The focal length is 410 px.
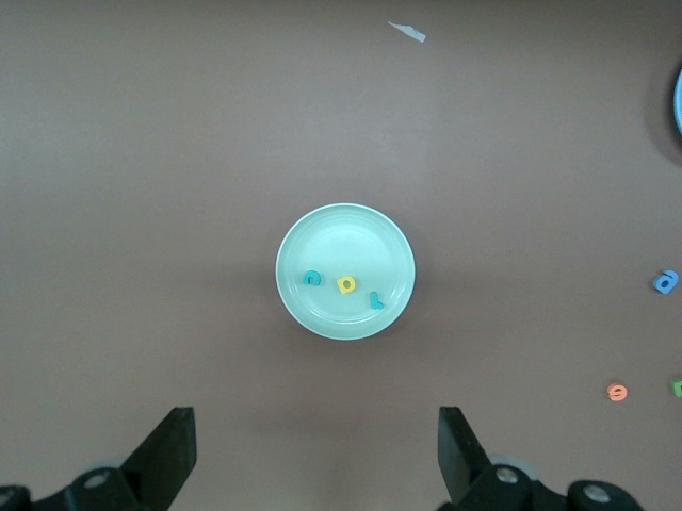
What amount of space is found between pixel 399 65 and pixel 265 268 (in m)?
0.342

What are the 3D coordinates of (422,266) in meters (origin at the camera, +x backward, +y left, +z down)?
(-0.605, -0.114, 0.010)

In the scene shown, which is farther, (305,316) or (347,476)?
(347,476)

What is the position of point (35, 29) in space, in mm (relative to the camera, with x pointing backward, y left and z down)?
(-571, 428, -321)

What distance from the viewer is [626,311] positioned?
0.605 metres

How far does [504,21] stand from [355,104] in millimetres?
226

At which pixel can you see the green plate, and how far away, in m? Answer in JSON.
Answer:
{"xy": [347, 233], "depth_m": 0.597}

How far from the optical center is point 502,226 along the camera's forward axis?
59.1 centimetres

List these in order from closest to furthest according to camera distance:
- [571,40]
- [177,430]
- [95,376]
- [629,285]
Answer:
1. [177,430]
2. [571,40]
3. [629,285]
4. [95,376]

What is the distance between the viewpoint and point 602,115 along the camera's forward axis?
22.13 inches

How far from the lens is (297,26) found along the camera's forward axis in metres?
0.558

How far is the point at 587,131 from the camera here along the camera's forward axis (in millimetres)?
566

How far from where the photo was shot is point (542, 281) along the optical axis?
1.975 feet

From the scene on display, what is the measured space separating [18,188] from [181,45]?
0.324 meters

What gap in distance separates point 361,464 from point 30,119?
72.0 cm

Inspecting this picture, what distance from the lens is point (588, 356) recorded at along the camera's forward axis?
2.029ft

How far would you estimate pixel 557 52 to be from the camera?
551mm

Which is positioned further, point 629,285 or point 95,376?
point 95,376
